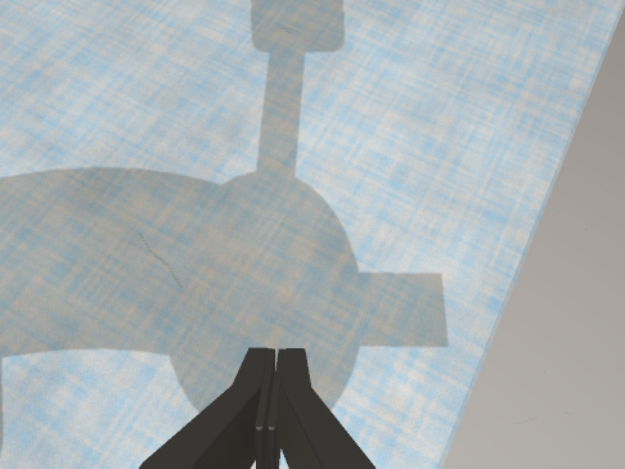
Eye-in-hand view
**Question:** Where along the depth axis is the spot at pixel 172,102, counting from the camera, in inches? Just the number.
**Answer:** 8.3

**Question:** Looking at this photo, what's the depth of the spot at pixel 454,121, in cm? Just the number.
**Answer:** 20.9

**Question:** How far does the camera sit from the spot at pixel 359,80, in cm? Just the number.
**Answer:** 21.8

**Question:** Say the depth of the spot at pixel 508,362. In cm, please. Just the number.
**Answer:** 80.0

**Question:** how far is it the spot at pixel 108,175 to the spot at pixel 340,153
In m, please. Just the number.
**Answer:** 0.093

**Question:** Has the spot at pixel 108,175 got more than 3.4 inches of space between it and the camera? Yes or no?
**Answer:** yes

